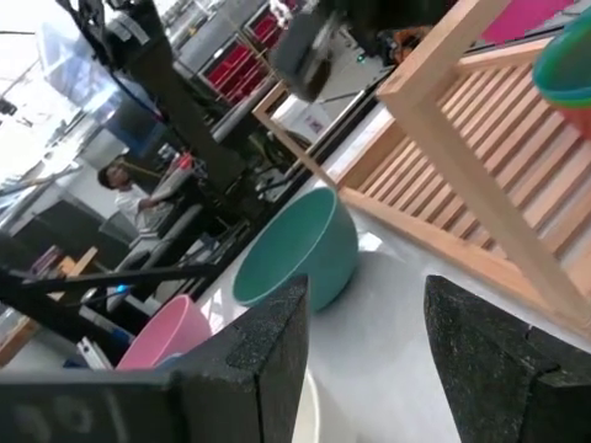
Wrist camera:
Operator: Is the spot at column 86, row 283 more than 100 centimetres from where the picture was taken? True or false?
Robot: false
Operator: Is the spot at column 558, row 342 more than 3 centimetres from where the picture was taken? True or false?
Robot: true
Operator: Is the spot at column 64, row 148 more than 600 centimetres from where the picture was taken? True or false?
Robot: false
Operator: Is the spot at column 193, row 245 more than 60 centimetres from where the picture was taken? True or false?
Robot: true
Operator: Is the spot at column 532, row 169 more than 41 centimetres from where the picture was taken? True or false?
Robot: false
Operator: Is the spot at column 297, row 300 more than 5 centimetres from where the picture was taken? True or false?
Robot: true
